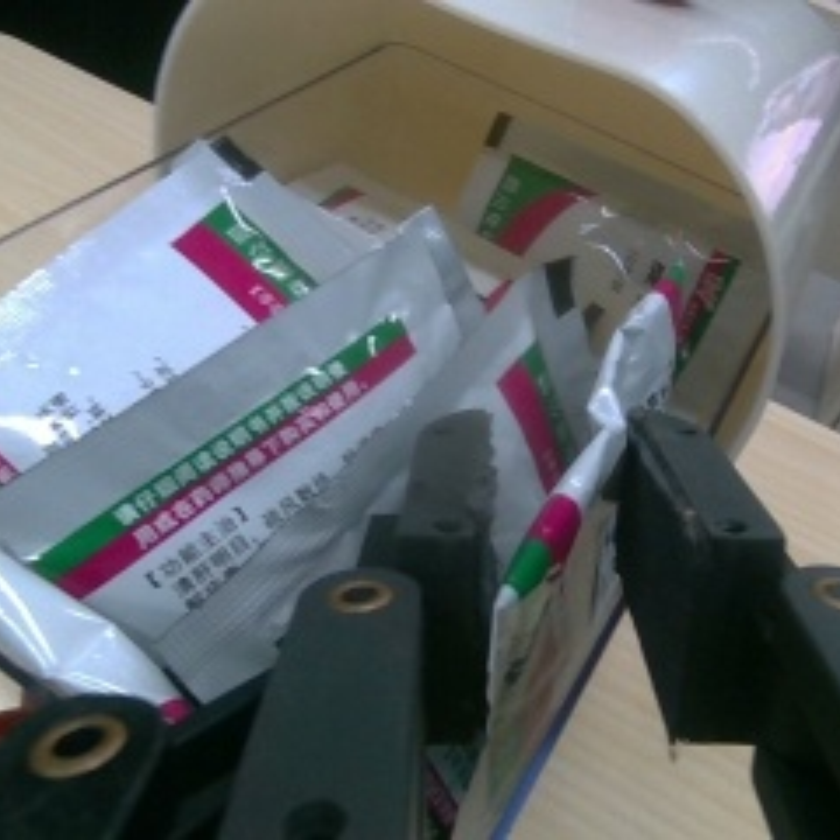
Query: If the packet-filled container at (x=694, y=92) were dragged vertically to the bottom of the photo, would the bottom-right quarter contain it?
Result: yes
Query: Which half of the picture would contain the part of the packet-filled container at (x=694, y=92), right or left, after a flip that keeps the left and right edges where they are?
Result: right
